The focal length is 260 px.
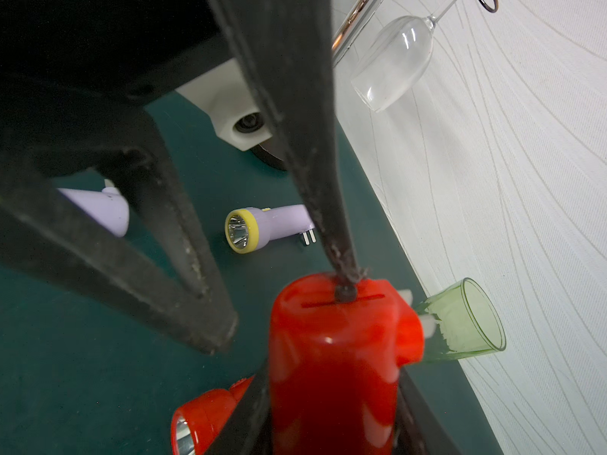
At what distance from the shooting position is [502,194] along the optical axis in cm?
43.1

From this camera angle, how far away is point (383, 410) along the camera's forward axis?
0.226 feet

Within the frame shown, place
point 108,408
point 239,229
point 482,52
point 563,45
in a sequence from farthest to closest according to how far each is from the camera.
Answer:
point 482,52, point 563,45, point 239,229, point 108,408

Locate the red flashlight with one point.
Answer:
(330, 374)

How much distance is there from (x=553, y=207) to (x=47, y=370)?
613mm

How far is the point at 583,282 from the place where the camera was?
0.35 metres

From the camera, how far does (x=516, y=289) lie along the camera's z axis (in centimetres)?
41.9

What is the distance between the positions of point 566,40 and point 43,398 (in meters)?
0.70

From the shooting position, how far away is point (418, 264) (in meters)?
0.55

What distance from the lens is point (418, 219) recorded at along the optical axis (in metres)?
0.55

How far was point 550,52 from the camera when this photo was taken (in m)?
0.37

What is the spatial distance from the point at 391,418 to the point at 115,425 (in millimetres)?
205

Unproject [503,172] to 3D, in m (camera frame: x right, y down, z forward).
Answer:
(0.360, -0.092, 0.426)

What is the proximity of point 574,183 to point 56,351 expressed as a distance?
0.62 meters

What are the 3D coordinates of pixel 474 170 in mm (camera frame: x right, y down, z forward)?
(330, -103, 462)

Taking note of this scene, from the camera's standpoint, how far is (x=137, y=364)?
0.21 metres

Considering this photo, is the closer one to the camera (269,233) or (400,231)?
(269,233)

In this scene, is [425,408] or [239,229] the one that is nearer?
[425,408]

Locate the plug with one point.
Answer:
(408, 330)
